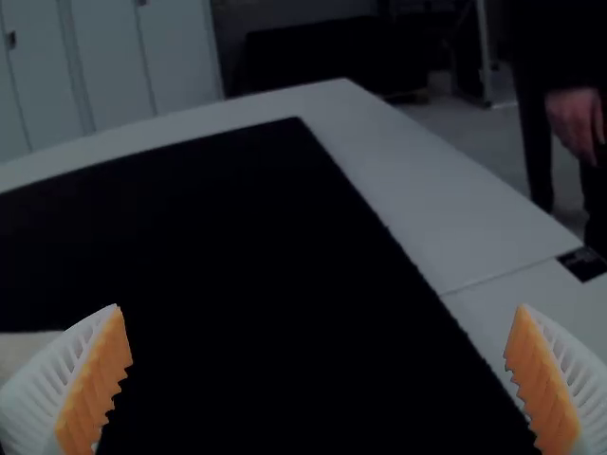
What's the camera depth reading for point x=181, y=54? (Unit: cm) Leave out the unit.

310.7

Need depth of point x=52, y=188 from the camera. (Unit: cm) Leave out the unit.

75.4

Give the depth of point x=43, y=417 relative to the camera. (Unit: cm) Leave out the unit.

8.1

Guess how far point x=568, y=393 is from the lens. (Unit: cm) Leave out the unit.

9.0

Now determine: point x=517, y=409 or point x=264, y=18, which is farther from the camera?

point x=264, y=18

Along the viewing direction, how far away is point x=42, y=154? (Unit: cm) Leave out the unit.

97.8

